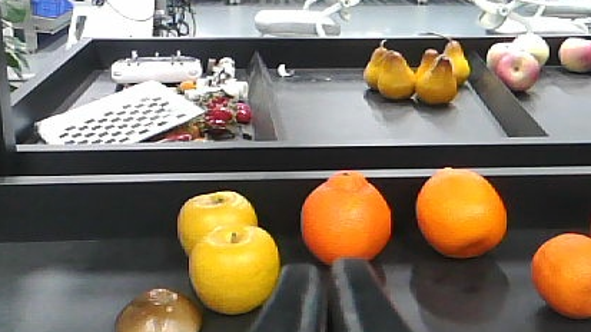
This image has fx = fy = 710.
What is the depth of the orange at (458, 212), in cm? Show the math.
Real size ≈ 9.0 cm
Endpoints: (417, 212), (505, 212)
Apparent size = 505 - 417 = 88 px
Distance from the camera = focal length · real size / apparent size = 710 · 9.0 / 88 = 72.6 cm
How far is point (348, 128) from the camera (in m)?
1.18
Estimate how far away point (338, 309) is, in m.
0.10
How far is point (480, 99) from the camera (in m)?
1.36
